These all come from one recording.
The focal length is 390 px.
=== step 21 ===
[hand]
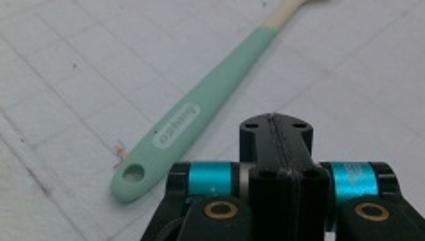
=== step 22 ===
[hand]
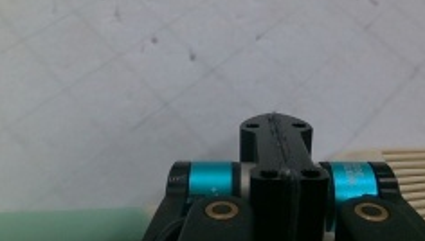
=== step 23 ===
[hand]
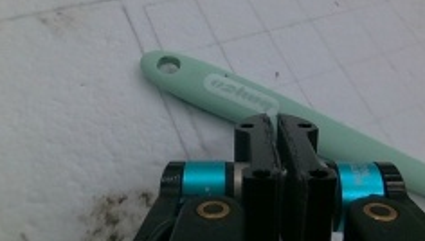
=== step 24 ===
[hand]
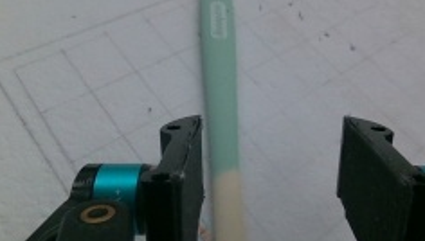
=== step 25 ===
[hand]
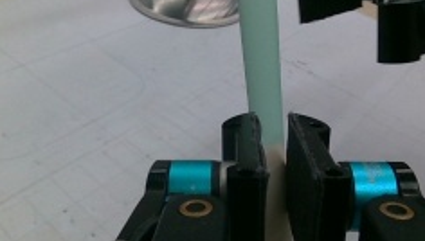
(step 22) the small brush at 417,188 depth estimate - 4.1 in
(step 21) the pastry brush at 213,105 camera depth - 6.4 in
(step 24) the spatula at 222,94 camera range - 6.3 in
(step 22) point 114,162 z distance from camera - 4.5 in
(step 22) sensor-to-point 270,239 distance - 2.9 in
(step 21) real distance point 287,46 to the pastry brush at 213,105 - 2.2 in
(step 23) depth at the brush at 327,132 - 4.4 in
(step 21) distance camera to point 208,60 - 7.2 in
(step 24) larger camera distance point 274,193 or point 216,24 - point 216,24
